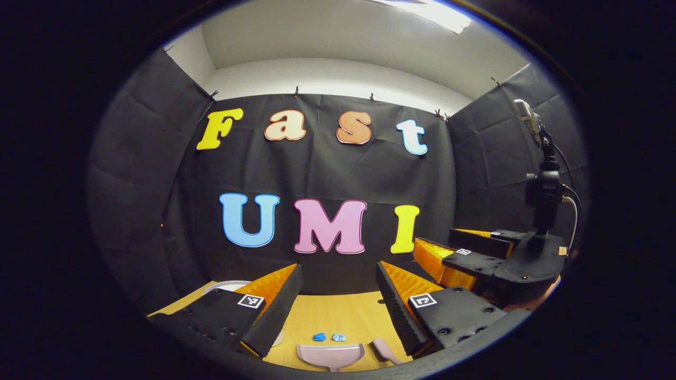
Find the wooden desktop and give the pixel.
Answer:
(344, 319)

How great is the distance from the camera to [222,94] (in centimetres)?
104.3

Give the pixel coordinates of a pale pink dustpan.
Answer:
(331, 356)

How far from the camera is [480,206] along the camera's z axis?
660 millimetres

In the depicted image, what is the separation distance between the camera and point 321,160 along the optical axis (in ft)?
2.509

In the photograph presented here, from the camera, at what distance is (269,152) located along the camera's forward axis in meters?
0.741

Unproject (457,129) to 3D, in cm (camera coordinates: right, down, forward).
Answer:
(77.4, -46.0, 81.2)

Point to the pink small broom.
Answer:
[385,350]

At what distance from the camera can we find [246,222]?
0.720m

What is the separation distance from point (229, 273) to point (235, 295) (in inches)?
37.15

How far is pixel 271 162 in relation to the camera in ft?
2.434

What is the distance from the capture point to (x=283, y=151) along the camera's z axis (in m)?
0.749

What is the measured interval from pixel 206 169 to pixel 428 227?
125.8 centimetres

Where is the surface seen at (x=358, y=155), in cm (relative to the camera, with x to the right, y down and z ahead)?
(10.1, -20.2, 78.6)

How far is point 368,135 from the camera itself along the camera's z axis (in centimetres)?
80.3

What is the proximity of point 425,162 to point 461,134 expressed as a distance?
0.365 metres

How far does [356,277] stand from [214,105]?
4.655 feet

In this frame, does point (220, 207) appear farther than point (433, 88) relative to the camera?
No

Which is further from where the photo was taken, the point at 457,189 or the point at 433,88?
the point at 433,88
